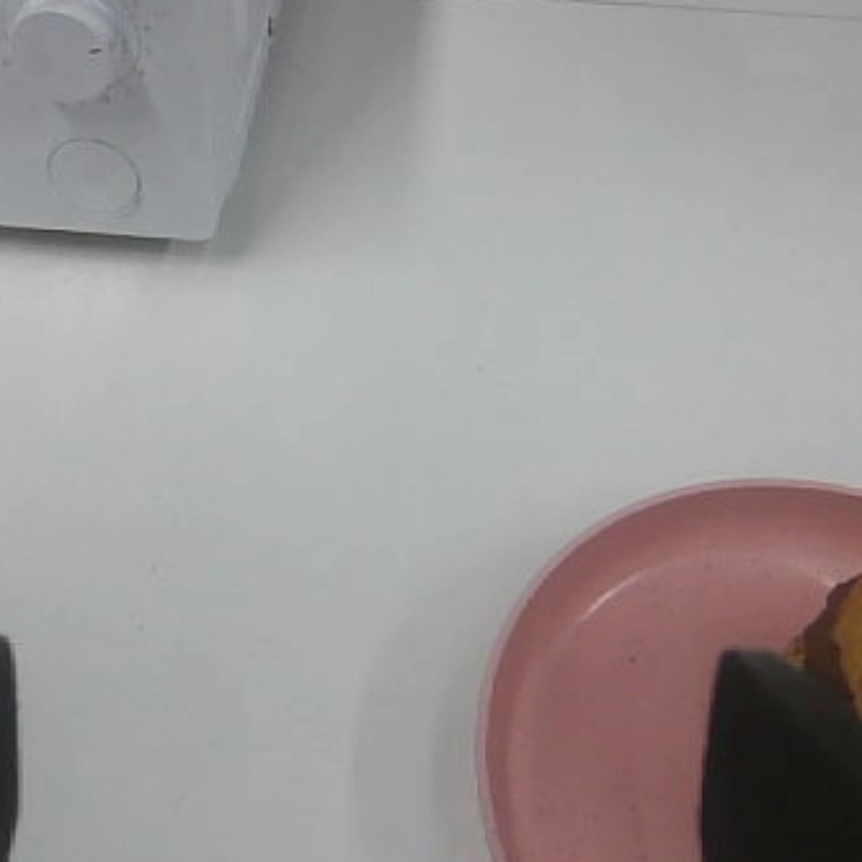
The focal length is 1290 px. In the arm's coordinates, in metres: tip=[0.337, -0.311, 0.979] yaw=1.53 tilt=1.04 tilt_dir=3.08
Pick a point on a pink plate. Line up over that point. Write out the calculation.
Pink plate: pixel (659, 729)
Where the gripper would land: below the image
Gap right in the image ≈ 0.099 m
Gap up in the image ≈ 0.113 m
Image right, in the arm's axes = (cos(yaw), sin(yaw)) = (cos(1.53), sin(1.53)) = (0.041, 0.999)
Image up, in the arm's axes = (-sin(yaw), cos(yaw)) = (-0.999, 0.041)
Move = gap right × image right + gap up × image up = 0.099 × (0.041, 0.999) + 0.113 × (-0.999, 0.041) = (-0.109, 0.104) m
Target = tip + move = (0.337, -0.311) + (-0.109, 0.104) = (0.228, -0.207) m
Length of the move = √((-0.109)² + 0.104²) = 0.151 m
Already lined up (within 0.02 m)? 0.151 ≥ 0.02, so no
